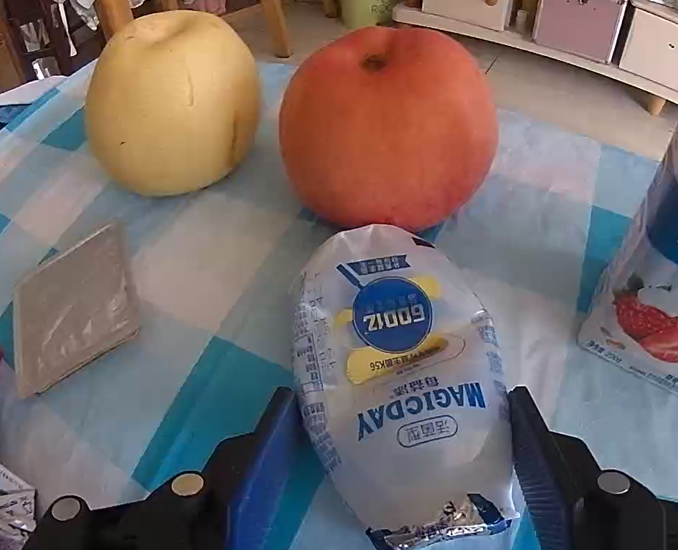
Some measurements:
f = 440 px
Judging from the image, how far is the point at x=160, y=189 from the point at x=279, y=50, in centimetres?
Somewhere around 120.5 cm.
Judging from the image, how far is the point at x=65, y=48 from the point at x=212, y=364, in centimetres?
Somewhere around 138.9 cm.
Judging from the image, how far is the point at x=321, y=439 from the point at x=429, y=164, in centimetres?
Somewhere around 8.3 cm.
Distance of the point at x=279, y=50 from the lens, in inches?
I'd say 47.0 in.
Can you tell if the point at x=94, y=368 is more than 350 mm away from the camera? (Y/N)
N
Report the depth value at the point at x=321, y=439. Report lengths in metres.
The camera is 0.108 m from the point at x=321, y=439.
